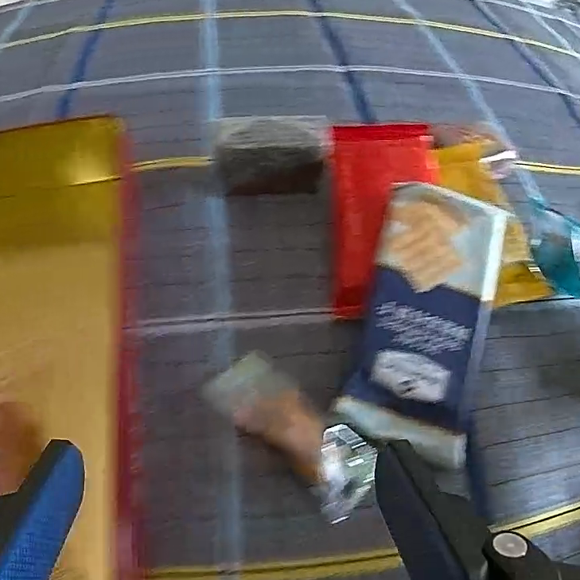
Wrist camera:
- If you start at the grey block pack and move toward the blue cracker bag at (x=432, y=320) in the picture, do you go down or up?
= down
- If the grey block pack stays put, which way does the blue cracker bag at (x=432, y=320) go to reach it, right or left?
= left
